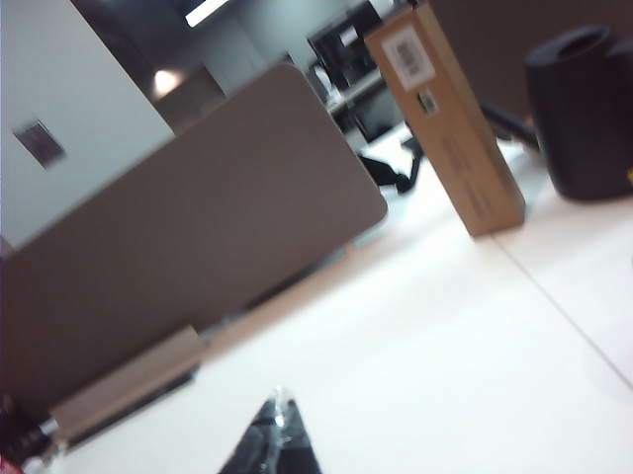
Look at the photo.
Q1. distance camera pixel (494, 348)
(in m) Roughly is fine. Just the number.
A1. 0.43

Q2. How much more remote from the camera is pixel (37, 77) than pixel (38, 376), in m? Roughly is fine. Just the number.
A2. 1.51

Q3. Is pixel (32, 366) less than 0.63 m away from where the picture was taken? True or false?
A3. false

Q4. Estimate the true distance between pixel (524, 316) and pixel (32, 366). (in m) Roughly is fine. Just the number.
A4. 0.90

Q5. Depth reading at pixel (524, 316), in m? Roughly is fine. Just the number.
A5. 0.44

Q6. From the camera, how far is pixel (322, 258), in m? Roughly is fine. Just the number.
A6. 0.80

